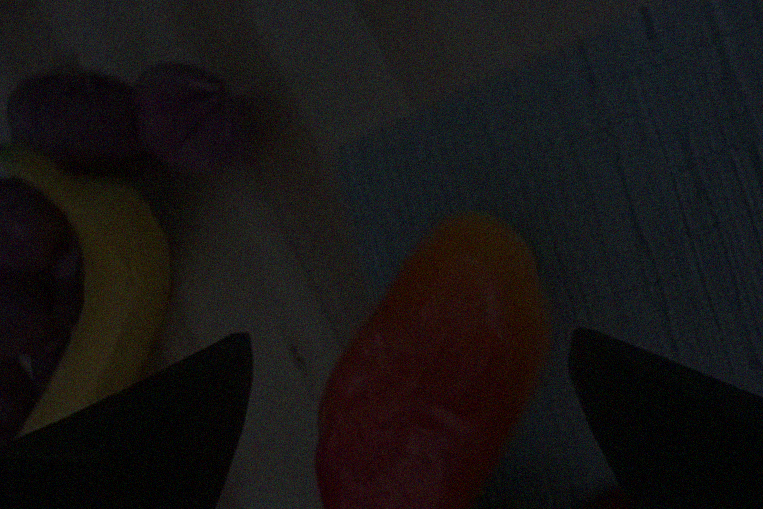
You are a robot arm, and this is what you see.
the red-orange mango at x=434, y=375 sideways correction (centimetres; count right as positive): 1.0
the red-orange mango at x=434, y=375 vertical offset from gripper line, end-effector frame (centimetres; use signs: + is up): -2.4
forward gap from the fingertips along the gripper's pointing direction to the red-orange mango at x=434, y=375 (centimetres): 2.8
